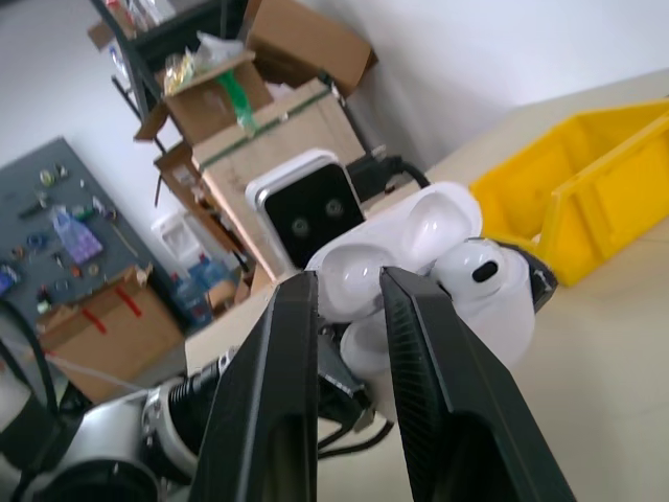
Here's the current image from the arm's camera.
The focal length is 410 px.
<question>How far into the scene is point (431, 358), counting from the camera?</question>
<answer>Around 0.065 m.</answer>
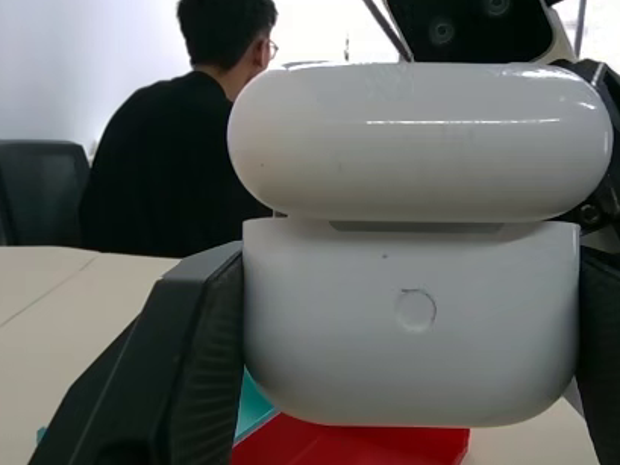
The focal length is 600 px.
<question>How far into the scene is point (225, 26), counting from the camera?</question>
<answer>Around 1.009 m.</answer>
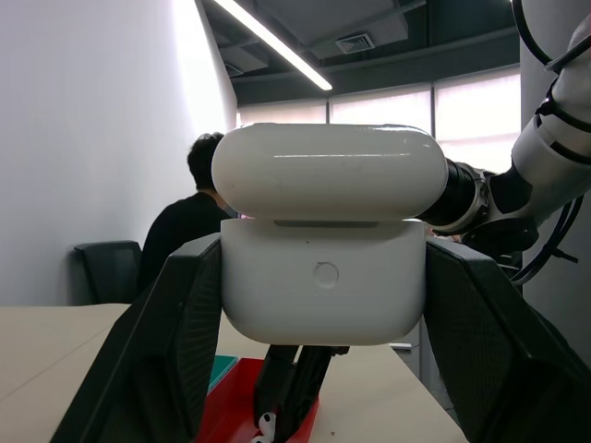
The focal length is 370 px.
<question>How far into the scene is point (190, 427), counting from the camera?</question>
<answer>Around 0.068 m.</answer>
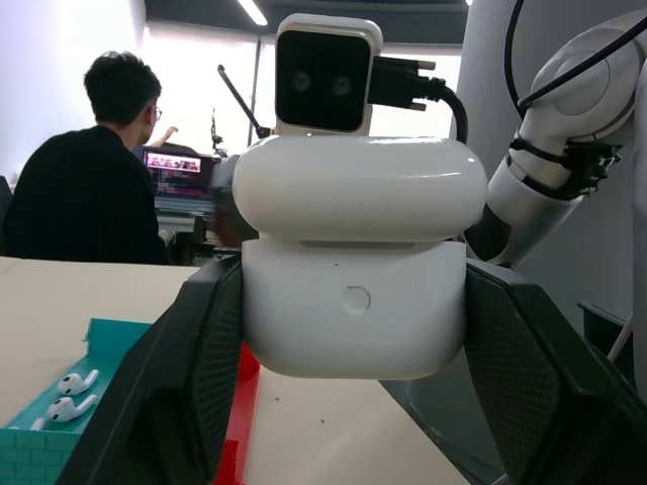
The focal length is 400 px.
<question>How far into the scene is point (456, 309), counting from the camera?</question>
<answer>Around 0.087 m.</answer>
